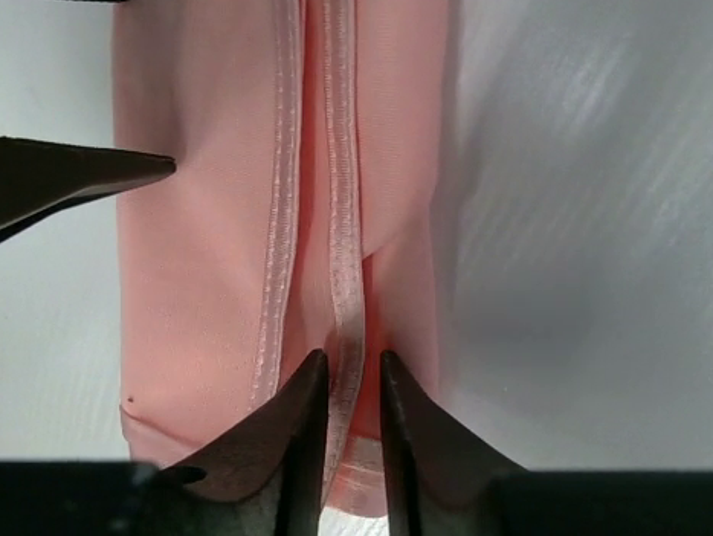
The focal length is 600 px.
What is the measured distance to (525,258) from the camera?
0.131m

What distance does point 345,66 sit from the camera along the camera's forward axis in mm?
127

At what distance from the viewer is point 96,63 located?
6.66 inches

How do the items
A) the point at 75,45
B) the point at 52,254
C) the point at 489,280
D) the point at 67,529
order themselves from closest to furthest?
the point at 67,529 → the point at 489,280 → the point at 75,45 → the point at 52,254

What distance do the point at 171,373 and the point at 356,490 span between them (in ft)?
0.208

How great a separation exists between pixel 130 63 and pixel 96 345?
0.100 m

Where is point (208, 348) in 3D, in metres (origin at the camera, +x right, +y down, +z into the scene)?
(-0.041, 0.022, 0.164)

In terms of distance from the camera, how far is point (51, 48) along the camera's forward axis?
17.5 centimetres

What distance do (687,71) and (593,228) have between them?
0.033 meters

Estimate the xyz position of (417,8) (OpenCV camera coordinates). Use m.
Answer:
(0.012, -0.052, 0.121)

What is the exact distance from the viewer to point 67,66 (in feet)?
0.572

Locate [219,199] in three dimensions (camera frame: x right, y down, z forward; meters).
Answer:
(-0.035, -0.017, 0.152)

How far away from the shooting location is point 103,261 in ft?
0.634

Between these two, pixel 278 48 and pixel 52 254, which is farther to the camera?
pixel 52 254

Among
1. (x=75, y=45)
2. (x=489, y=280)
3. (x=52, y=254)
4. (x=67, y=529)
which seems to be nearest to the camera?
(x=67, y=529)

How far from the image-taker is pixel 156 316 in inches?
6.73

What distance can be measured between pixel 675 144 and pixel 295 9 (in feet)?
0.268

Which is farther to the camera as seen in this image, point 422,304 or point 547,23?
point 422,304

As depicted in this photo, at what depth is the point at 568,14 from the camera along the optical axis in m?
0.113

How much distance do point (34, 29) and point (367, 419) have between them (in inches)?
5.76

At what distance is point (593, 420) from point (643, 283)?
35 millimetres

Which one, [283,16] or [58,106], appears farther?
[58,106]

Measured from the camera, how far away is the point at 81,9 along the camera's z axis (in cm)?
16.5
